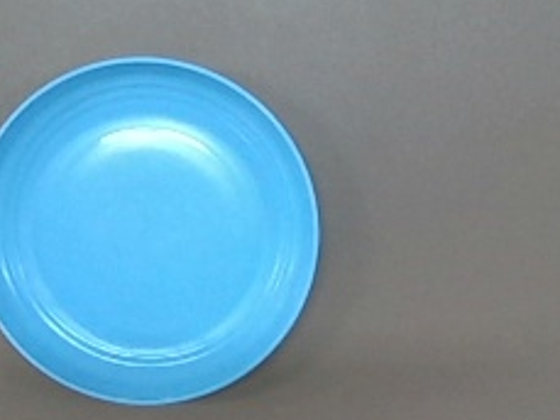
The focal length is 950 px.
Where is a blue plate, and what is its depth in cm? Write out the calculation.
Pixel: (145, 235)
Opposite edges: (144, 59), (144, 404)
Size in the image = 404 - 59 = 345 px
Actual size ≈ 19.7 cm
Distance = focal length · actual size / size in the image = 950 · 19.7 / 345 = 54.2 cm
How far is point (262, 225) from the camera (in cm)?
54.9
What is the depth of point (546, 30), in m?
0.55
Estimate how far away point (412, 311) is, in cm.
56.6
